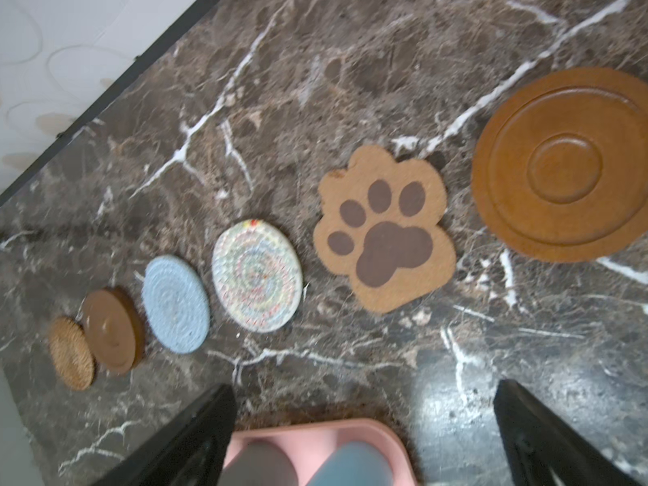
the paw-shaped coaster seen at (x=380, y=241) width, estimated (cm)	11.5
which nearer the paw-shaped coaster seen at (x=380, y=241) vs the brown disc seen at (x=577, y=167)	brown disc
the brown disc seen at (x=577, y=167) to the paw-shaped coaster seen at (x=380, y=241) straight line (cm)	13.6
